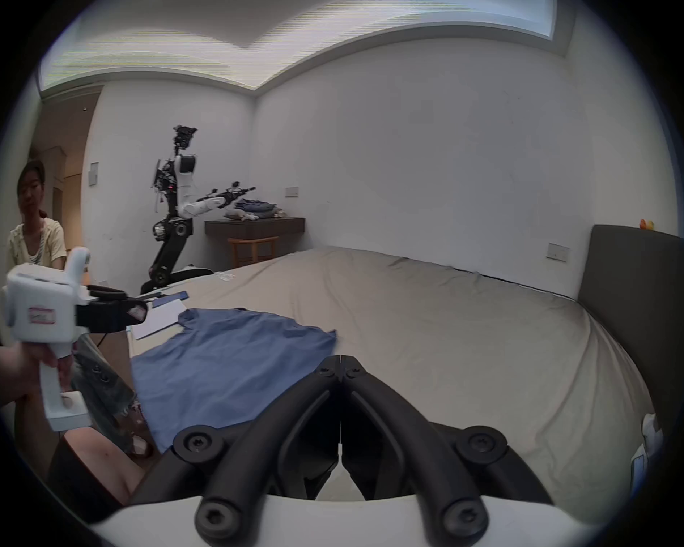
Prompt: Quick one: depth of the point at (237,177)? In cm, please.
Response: The camera is 204.2 cm from the point at (237,177).

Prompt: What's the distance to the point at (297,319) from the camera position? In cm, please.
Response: Around 59.9 cm.

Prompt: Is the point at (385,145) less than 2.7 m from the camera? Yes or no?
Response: yes

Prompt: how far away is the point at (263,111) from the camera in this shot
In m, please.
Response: Estimated at 1.822 m.

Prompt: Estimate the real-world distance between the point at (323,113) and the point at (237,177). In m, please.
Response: My estimate is 1.250 m.

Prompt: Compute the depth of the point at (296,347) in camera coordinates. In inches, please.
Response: 17.5 in or so.

